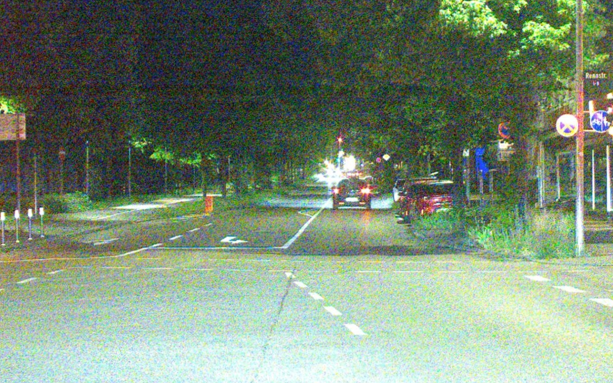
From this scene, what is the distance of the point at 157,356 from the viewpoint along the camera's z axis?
53.6ft

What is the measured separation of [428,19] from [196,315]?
20.4m

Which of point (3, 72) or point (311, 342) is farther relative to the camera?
point (3, 72)

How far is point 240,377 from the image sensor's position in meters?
14.5

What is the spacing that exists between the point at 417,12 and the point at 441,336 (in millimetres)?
22561

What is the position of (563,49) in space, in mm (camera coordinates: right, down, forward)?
(5592, -3083, 41981)

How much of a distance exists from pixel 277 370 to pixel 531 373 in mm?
2016

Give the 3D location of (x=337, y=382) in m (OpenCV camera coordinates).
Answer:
(0.23, 1.42, 14.32)

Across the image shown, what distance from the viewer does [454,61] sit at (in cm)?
4030

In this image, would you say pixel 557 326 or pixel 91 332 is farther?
pixel 557 326

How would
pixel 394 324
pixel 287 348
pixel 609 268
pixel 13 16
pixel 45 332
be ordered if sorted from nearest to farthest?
pixel 287 348, pixel 45 332, pixel 394 324, pixel 609 268, pixel 13 16

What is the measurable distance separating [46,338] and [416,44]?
2375 centimetres

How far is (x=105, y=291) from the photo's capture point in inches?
1014

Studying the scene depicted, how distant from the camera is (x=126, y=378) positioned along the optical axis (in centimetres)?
1438

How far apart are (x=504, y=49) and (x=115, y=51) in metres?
32.5

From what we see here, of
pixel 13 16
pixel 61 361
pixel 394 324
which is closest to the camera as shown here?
pixel 61 361

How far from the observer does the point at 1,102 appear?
59.2 metres

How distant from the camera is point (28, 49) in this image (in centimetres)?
6177

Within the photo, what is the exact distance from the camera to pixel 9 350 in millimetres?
16601

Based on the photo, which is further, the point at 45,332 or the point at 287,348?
the point at 45,332

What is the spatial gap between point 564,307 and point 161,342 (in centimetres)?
714

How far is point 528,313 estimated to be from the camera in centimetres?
2237

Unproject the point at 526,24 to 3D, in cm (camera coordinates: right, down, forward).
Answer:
(457, -343, 3988)
